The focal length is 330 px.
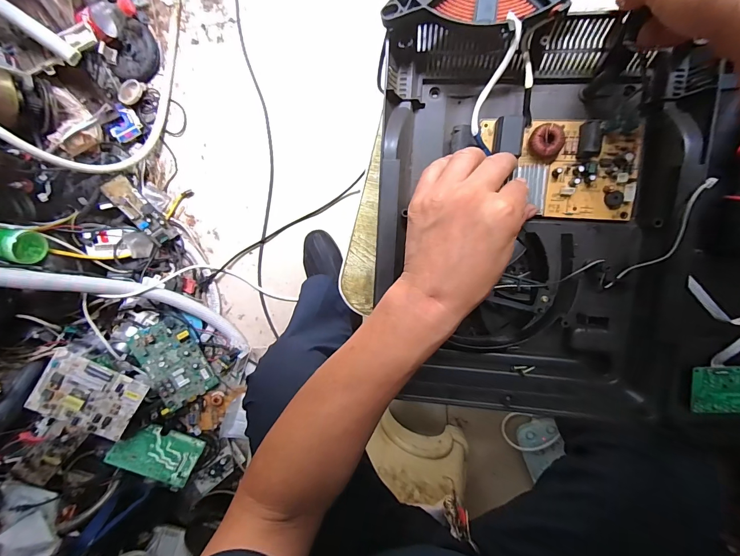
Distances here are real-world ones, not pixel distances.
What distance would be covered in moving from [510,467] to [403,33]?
94.0 cm

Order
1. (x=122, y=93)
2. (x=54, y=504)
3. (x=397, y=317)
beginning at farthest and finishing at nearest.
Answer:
(x=122, y=93) → (x=54, y=504) → (x=397, y=317)

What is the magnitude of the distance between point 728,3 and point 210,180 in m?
0.910

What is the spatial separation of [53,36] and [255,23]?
0.407 metres

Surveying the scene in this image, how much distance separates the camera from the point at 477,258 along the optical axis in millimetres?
238

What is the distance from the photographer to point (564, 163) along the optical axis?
31.9 cm

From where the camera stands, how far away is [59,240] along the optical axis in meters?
0.735

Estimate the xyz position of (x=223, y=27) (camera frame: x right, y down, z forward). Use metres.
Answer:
(-0.352, -0.603, 0.800)

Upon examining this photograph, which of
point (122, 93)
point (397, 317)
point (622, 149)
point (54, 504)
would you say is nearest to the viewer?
point (397, 317)

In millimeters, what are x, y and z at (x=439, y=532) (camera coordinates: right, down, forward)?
(109, 398, 525)

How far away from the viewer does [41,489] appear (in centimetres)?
72.7

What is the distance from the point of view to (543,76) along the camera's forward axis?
31.9cm

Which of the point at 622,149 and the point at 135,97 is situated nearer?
the point at 622,149

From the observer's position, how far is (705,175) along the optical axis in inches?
11.13

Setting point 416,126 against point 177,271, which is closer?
point 416,126

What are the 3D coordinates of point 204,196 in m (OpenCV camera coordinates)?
(-0.426, -0.211, 0.859)

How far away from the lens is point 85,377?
723 millimetres

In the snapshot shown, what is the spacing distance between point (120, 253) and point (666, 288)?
102.6cm

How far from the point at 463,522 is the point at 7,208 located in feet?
3.535

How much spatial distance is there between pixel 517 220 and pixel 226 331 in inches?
32.52

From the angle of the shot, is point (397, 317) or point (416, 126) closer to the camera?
point (397, 317)

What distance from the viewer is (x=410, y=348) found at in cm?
25.5

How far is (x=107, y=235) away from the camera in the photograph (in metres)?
0.815
